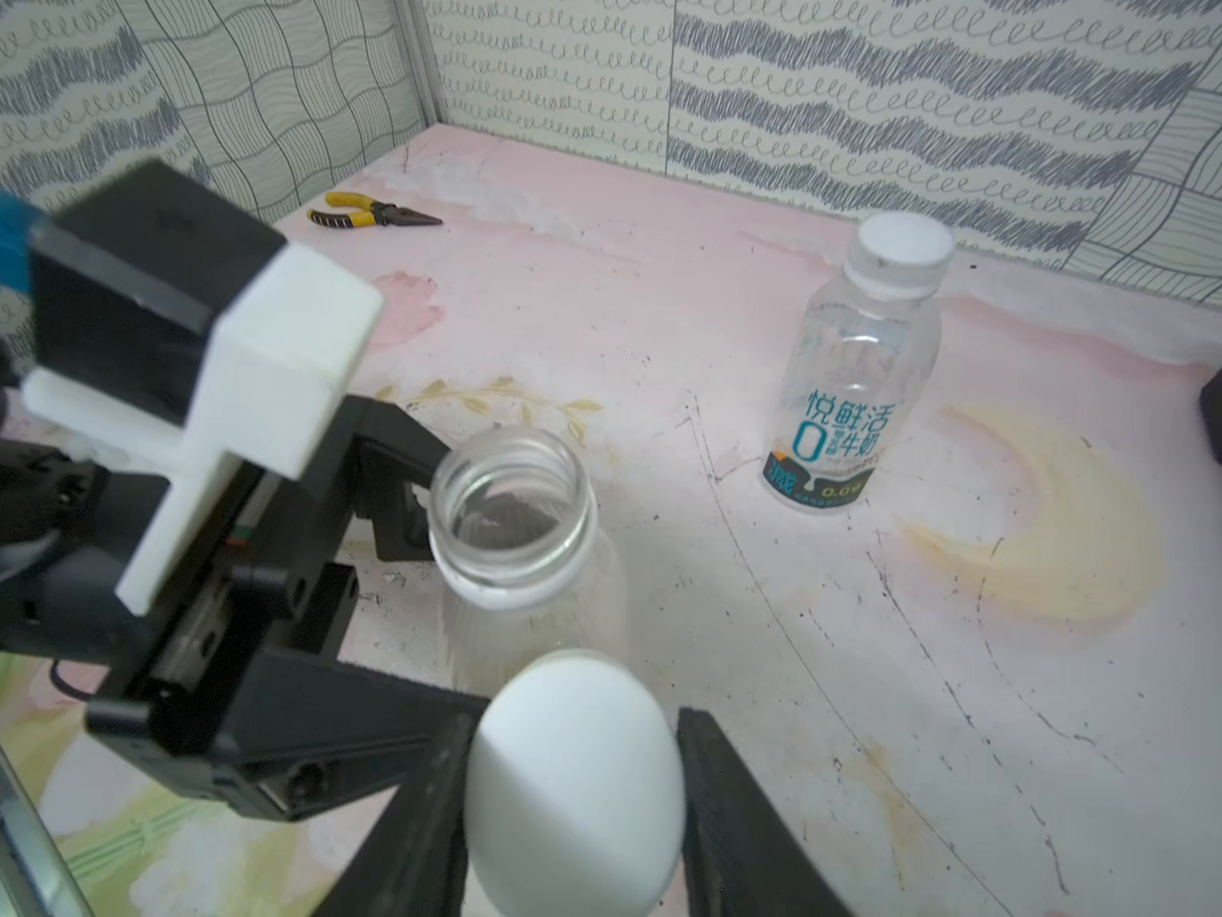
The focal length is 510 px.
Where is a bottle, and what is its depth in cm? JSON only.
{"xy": [864, 351], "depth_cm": 24.4}
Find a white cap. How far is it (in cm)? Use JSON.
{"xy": [900, 253], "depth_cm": 21.9}
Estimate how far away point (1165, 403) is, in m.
0.362
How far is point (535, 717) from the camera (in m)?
0.091
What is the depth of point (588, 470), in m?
0.369
